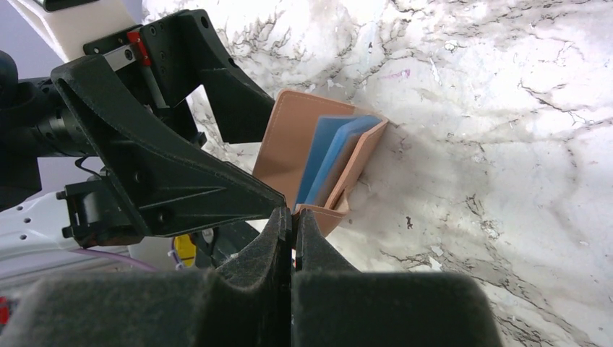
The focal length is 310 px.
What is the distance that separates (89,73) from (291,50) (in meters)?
0.198

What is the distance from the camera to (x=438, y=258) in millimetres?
214

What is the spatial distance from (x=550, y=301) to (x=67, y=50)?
284 millimetres

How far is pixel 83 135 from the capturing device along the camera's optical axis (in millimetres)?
191

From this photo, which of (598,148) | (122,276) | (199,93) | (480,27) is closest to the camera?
(122,276)

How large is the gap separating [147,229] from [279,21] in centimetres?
23.3

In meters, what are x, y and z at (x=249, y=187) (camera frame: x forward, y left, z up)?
(0.169, 0.032, -0.007)

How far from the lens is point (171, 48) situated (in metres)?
0.205

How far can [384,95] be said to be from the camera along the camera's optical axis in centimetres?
23.3

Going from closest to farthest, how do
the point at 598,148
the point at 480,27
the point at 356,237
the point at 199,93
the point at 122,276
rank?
the point at 122,276 < the point at 598,148 < the point at 480,27 < the point at 356,237 < the point at 199,93

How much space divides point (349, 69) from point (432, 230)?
139 millimetres

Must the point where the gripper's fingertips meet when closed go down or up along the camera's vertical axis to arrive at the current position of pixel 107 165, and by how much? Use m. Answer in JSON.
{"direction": "up", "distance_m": 0.024}

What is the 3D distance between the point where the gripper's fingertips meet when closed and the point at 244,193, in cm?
3.8

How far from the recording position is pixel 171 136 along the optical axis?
0.157 meters

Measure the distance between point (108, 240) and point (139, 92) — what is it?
26.9 cm

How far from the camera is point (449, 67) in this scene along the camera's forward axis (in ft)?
0.653

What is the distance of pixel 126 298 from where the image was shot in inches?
1.25

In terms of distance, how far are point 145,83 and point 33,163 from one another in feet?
0.395

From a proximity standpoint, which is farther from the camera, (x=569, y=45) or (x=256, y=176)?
(x=256, y=176)

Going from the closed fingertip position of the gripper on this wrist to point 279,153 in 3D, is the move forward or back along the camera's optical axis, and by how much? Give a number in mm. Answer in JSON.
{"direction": "forward", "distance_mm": 80}

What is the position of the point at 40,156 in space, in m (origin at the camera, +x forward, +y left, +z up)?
(0.218, 0.189, 0.013)

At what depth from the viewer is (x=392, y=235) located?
23.8 centimetres

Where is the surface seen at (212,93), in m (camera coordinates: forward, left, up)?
(0.237, 0.073, 0.062)

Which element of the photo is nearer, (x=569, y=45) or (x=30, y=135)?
(x=569, y=45)

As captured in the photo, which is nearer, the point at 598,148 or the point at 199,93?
the point at 598,148

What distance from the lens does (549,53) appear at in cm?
16.3

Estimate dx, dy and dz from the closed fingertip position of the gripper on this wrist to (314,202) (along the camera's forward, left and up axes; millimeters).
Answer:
(47, -9, 2)
